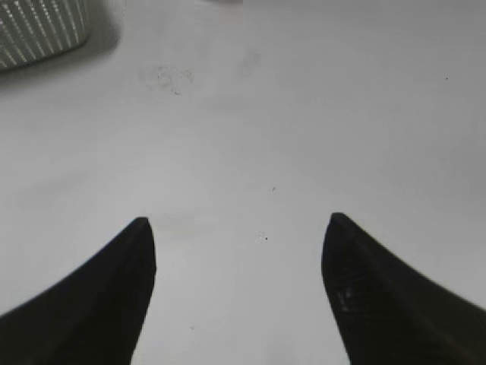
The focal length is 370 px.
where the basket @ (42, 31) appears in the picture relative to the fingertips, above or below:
above
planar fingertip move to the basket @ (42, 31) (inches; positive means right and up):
[-8.1, 1.6]
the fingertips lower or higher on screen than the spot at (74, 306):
higher
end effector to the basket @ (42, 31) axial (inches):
13.1
